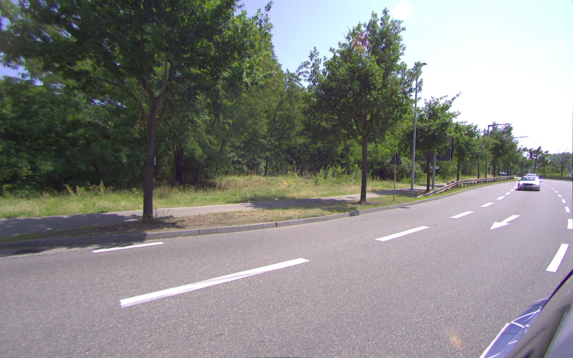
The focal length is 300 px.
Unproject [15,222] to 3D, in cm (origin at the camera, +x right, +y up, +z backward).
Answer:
(-796, -133, -882)

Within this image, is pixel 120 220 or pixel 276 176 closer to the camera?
pixel 120 220

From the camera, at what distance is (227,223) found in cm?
885

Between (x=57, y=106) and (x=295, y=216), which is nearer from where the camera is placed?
(x=295, y=216)

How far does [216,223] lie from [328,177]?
19.7 meters

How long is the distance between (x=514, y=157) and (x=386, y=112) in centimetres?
5927

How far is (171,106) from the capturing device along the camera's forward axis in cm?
947

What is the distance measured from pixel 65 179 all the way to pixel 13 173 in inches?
123

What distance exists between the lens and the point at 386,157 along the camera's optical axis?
34.4m

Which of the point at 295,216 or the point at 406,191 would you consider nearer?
the point at 295,216

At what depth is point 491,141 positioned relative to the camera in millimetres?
40484

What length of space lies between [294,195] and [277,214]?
7.09m

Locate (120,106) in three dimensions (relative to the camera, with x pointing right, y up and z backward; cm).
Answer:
(-865, 358, -1581)

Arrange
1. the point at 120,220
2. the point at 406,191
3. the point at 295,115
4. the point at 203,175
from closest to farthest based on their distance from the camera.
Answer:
the point at 120,220 < the point at 203,175 < the point at 406,191 < the point at 295,115

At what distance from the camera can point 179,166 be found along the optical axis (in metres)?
20.3

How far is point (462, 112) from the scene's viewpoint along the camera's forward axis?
74.3ft

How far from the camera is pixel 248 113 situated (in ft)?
68.1

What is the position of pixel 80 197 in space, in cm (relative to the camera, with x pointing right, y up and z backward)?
(-851, -86, -1244)

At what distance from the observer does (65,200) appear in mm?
11474

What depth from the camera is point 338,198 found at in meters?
17.0

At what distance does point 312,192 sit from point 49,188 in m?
14.0

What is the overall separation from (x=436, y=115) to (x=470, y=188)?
35.9 ft

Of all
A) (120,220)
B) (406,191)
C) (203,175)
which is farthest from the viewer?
(406,191)
